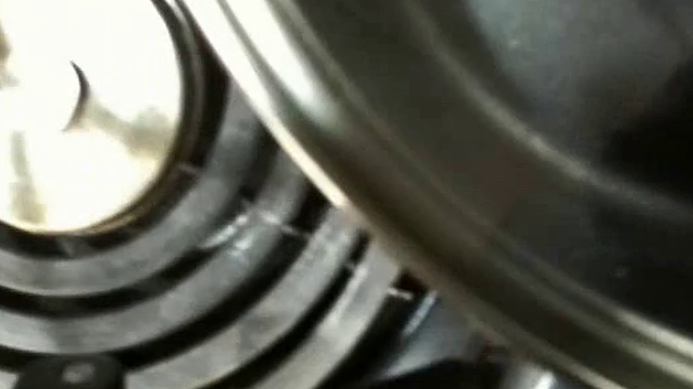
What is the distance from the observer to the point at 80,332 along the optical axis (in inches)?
7.39

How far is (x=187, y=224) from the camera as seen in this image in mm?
185

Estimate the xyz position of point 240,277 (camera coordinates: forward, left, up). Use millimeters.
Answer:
(186, 20, -16)

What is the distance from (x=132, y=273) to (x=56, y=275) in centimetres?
1.5

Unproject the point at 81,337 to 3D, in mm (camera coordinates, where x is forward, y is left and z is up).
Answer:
(188, 52, -28)

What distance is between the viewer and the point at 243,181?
7.25 inches

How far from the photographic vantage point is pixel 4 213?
7.36 inches

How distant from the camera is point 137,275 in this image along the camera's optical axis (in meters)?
0.187

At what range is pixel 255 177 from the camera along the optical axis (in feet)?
0.604

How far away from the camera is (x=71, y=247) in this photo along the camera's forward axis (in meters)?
0.187

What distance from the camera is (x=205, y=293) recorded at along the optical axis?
0.186 meters

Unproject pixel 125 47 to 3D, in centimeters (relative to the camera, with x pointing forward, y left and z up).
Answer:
(18.3, 4.1, 2.7)

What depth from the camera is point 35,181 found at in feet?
0.610
